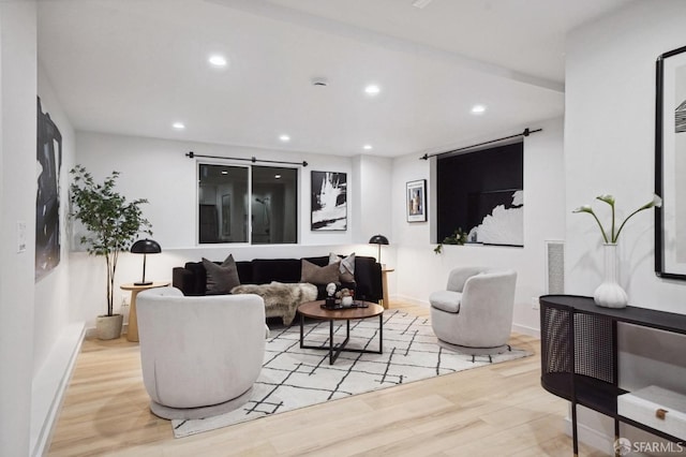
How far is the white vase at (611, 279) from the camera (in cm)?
218.8
